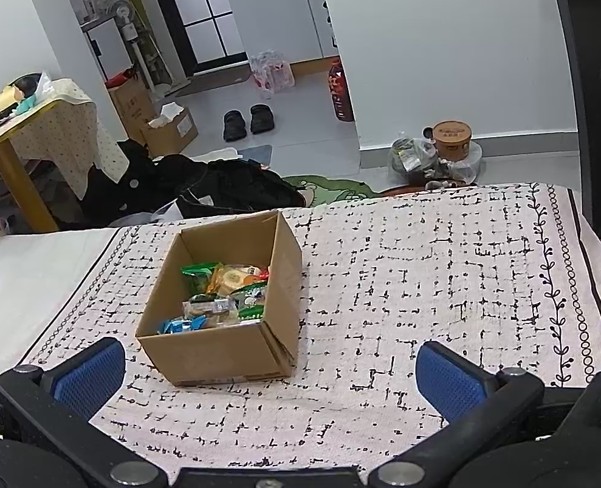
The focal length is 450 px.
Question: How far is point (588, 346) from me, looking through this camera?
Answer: 1.3ft.

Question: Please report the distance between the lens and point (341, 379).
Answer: 1.6ft.

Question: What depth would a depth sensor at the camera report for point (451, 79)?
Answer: 4.8ft.

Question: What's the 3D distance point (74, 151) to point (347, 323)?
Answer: 4.1ft.

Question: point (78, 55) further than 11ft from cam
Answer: No.

